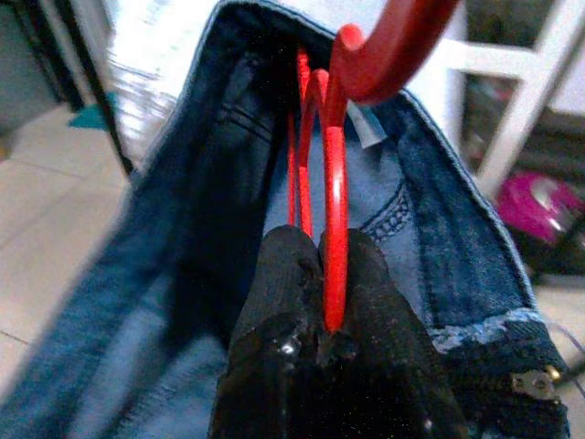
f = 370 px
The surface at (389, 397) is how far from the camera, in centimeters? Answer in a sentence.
In this image, the depth of the surface at (389, 397) is roughly 5.3 cm.
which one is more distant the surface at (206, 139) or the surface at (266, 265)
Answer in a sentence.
When the surface at (206, 139) and the surface at (266, 265) are compared by camera distance, the farther is the surface at (206, 139).
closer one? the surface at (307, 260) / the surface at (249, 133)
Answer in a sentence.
Weighing the surface at (307, 260) against the surface at (249, 133) for camera distance, the nearer is the surface at (307, 260).
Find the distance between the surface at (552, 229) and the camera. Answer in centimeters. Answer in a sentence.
In this image, the depth of the surface at (552, 229) is roughly 89.8 cm.
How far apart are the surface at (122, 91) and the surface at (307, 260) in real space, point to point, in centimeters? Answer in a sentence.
A straight line from the surface at (122, 91) to the surface at (307, 260) would be 36.5 cm long.
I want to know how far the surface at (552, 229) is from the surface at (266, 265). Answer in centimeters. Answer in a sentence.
The actual distance between the surface at (552, 229) and the surface at (266, 265) is close to 104.4 cm.
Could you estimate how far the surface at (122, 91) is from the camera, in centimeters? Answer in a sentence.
The surface at (122, 91) sits 36.5 cm from the camera.
